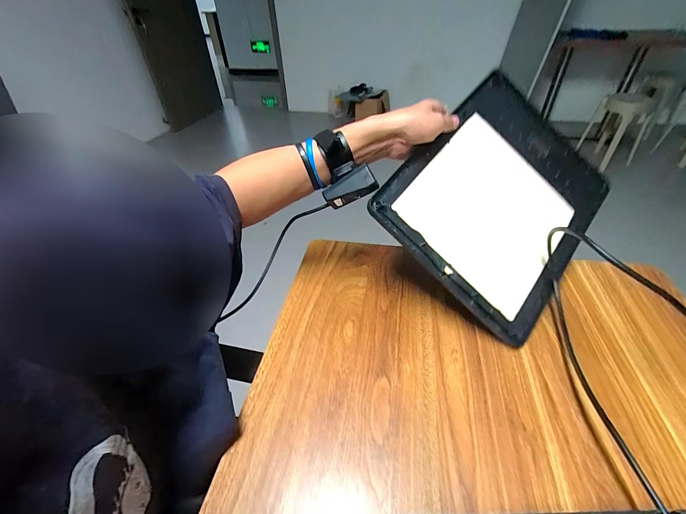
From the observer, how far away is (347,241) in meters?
0.600

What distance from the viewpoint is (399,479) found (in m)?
0.314

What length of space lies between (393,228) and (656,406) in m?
0.361

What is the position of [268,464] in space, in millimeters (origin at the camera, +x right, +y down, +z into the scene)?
(-77, 216, 329)

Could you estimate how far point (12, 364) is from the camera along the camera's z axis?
0.156 metres

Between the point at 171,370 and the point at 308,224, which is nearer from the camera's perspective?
the point at 171,370

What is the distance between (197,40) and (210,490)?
39.2cm

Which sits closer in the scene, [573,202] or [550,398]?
[550,398]

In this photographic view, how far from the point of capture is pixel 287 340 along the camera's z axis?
44.5cm

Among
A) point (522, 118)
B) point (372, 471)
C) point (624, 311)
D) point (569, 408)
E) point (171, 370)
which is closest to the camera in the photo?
point (171, 370)

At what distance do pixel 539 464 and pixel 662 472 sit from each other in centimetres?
11.7

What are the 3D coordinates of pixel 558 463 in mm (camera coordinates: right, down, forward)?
(218, 209, 320)

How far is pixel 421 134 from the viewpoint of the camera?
1.367ft

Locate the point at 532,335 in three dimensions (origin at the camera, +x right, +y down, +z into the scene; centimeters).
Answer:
(25.9, 10.7, 43.2)

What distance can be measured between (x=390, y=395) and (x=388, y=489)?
94 millimetres

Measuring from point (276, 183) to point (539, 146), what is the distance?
43.4 centimetres

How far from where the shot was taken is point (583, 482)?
30.8 cm

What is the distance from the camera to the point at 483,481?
12.20 inches

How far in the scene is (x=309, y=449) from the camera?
0.337 metres

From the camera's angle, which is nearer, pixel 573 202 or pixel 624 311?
pixel 624 311

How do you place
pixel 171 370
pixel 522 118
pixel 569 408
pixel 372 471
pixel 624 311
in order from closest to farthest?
1. pixel 171 370
2. pixel 372 471
3. pixel 569 408
4. pixel 624 311
5. pixel 522 118

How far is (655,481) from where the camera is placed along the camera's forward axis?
30.7 centimetres

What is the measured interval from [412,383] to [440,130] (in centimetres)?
33.0
